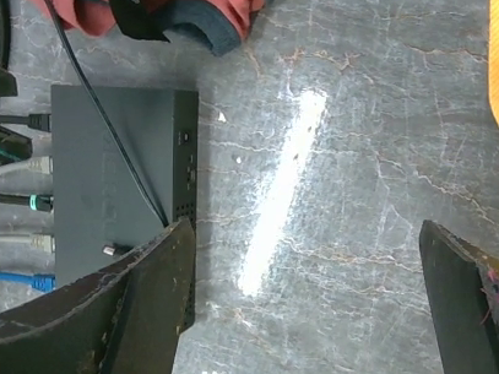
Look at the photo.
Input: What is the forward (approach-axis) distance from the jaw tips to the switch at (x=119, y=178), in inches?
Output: around 4.5 in
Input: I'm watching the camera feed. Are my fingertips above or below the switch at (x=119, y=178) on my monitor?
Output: below
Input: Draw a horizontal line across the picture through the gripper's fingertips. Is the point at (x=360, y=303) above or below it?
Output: below
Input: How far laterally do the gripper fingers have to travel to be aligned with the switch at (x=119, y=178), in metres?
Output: left by 0.121 m
